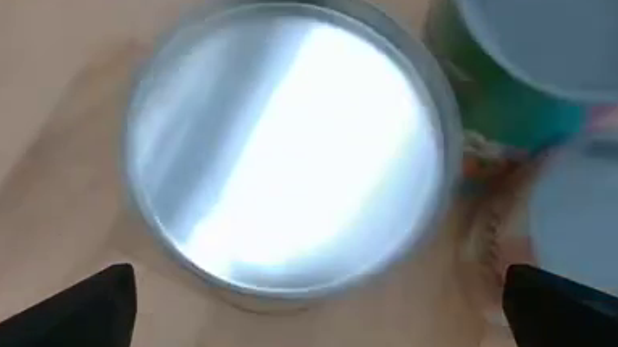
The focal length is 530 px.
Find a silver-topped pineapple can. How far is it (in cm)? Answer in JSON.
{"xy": [286, 157], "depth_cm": 10.4}
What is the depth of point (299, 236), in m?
0.10
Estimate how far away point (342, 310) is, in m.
0.19
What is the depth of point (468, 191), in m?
0.20
